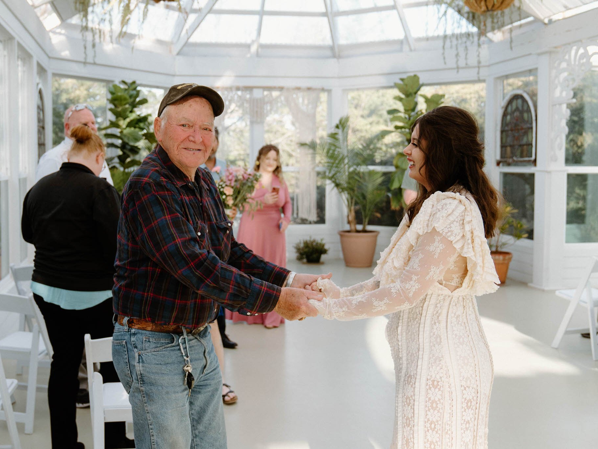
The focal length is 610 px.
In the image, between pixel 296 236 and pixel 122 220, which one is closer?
pixel 122 220

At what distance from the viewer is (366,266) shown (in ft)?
29.7

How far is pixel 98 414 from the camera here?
2.31 metres

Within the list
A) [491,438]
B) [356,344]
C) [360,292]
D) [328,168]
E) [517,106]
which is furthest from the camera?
[328,168]

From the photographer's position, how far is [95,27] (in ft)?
25.9

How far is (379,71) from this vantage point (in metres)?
9.37

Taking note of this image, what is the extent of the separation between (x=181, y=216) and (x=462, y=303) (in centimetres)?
92

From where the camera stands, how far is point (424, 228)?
6.20ft

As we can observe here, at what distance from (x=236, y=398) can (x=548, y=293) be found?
4.48 metres

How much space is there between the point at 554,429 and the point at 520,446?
359 millimetres

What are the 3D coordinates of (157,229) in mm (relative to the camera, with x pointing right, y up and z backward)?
(-396, -15, -1718)

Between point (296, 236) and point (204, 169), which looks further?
point (296, 236)

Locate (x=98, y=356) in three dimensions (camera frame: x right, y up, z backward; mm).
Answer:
(-773, -509, -2364)

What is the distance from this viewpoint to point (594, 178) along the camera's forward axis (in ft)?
24.3

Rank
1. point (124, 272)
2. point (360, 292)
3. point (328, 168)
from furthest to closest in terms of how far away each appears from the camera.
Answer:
1. point (328, 168)
2. point (360, 292)
3. point (124, 272)

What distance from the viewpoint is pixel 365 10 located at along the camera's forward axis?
30.1 ft

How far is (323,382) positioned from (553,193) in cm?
426

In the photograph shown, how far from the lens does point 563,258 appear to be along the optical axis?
7.24 metres

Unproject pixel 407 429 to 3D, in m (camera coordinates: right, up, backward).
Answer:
(0.34, -0.64, -1.91)

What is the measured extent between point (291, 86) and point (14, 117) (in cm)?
509

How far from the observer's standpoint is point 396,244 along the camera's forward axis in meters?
2.05

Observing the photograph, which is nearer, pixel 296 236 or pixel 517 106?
pixel 517 106

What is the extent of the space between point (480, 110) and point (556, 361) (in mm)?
4798
